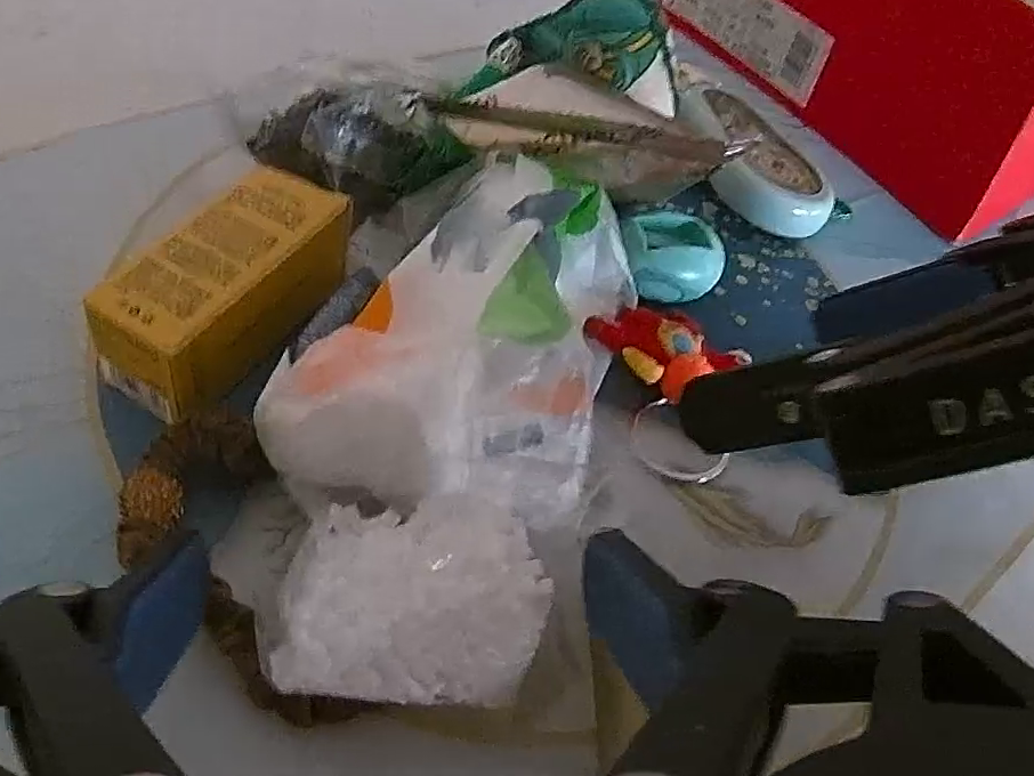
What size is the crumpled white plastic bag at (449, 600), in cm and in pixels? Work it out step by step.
True size ≈ 5.1 cm
Endpoints: (275, 600), (554, 600)
Apparent size = 554 - 275 = 279 px
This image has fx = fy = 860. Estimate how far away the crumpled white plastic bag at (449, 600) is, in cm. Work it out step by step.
Depth = focal length * true size / apparent size = 860 * 5.1 / 279 = 15.7 cm
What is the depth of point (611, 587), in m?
0.121
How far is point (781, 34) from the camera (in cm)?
35.1
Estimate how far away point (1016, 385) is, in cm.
10.4
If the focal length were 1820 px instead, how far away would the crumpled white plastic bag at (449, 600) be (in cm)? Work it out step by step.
Depth = focal length * true size / apparent size = 1820 * 5.1 / 279 = 33.3 cm
